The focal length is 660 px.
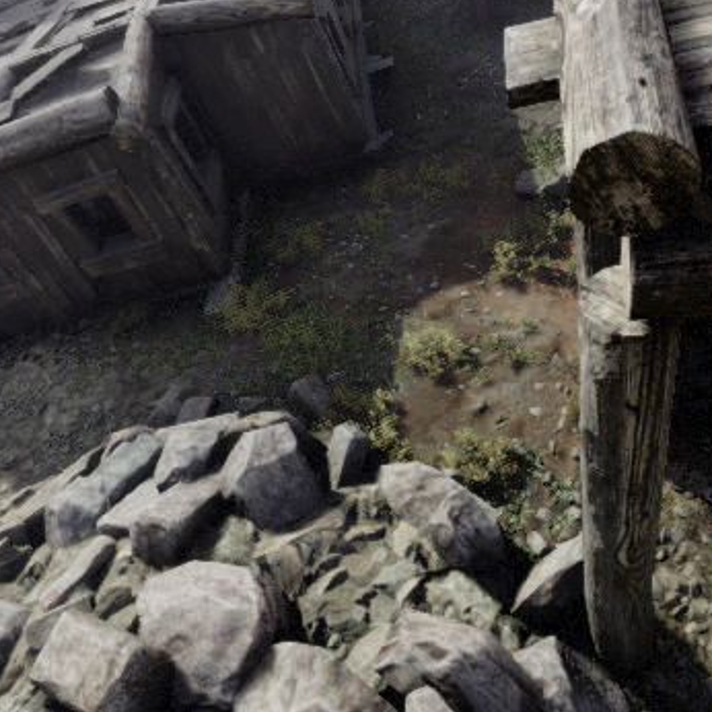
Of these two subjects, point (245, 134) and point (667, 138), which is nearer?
point (667, 138)

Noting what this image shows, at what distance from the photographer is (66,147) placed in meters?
8.00

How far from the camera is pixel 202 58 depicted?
9.54m

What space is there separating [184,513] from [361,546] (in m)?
1.54

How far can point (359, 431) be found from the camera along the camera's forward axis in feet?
21.7

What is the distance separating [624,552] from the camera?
3.90m

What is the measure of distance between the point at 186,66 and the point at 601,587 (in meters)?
8.92

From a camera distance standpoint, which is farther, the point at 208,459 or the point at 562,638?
the point at 208,459

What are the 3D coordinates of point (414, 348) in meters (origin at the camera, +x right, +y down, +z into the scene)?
(0.68, -0.12, 7.74)

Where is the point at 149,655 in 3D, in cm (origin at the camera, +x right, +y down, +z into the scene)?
(-144, 205, 482)

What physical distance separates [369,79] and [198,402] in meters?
7.69

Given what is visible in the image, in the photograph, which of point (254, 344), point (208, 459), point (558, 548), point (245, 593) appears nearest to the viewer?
point (245, 593)

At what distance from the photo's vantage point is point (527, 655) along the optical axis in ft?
16.3

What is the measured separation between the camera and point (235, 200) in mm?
10030

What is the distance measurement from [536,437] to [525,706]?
2520mm

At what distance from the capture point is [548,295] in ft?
25.8

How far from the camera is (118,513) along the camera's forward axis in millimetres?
6362

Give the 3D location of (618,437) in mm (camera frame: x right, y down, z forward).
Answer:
(1237, 364, 3192)

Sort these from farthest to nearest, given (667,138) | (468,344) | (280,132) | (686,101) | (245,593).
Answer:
1. (280,132)
2. (468,344)
3. (245,593)
4. (686,101)
5. (667,138)

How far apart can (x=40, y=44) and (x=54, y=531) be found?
300 inches

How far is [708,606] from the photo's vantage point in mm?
5293

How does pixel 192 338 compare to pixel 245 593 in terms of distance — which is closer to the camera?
pixel 245 593

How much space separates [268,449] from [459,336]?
9.37 feet
